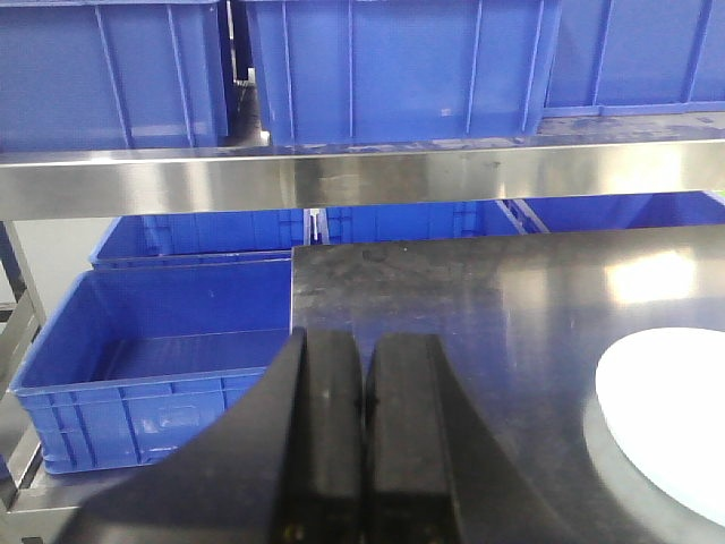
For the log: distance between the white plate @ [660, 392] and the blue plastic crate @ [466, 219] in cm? 101.8
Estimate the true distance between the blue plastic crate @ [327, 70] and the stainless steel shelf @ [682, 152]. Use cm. 38.8
